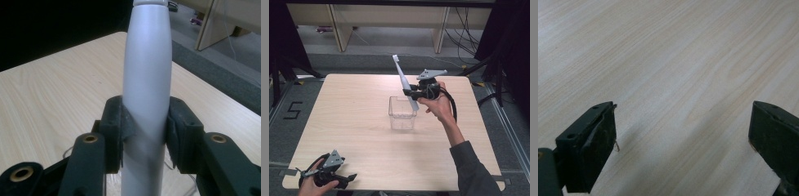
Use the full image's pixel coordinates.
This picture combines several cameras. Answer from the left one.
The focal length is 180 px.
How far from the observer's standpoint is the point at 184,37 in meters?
1.757

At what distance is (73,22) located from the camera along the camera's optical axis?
64.8 cm

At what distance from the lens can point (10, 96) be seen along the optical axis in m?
0.383

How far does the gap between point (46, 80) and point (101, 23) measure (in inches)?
16.12

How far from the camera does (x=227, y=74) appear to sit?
4.705ft

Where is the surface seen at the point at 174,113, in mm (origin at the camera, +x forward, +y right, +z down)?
(81, 20, 7)

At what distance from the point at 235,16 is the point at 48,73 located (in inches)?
53.12

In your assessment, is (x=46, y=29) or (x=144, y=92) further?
(x=46, y=29)

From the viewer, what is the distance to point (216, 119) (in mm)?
351

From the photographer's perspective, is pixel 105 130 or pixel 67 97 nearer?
pixel 105 130

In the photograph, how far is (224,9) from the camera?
4.274 ft

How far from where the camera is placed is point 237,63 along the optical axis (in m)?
1.513

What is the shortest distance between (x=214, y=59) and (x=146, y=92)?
165.8 centimetres

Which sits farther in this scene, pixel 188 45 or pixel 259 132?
pixel 188 45

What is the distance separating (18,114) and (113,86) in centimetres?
20.5

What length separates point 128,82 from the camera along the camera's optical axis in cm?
8.3

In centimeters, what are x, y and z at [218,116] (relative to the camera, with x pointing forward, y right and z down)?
(35.7, 17.7, 3.7)
